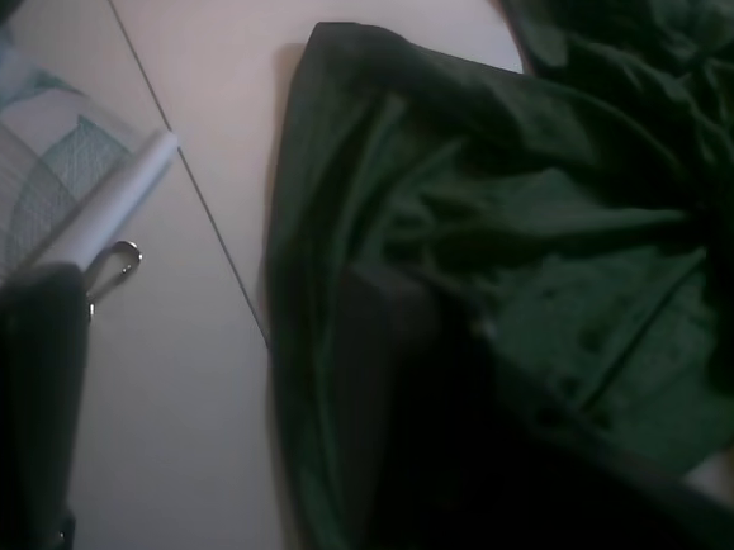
how far is point x=573, y=313 from the desk at x=192, y=475 in real life
Reply in plain English.

It comes to 22.4 cm.

What depth does the camera see the desk at x=192, y=475 at? Reply in plain English.

About 28.5 cm.

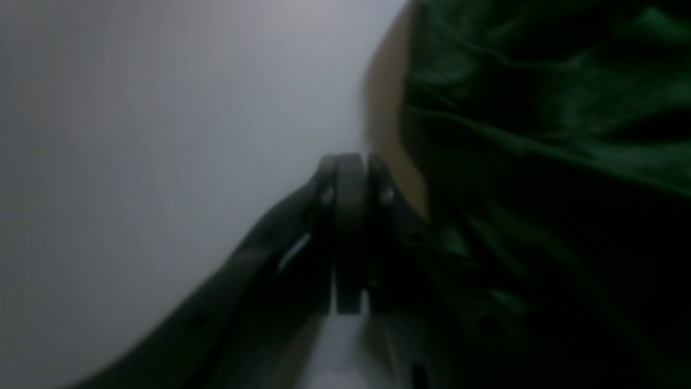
how far is point x=277, y=89 from point x=227, y=103 in real life
Reply in plain English.

It comes to 1.8 cm.

What depth does the camera see point x=277, y=89 at? Reply in plain English.

About 13.1 cm.

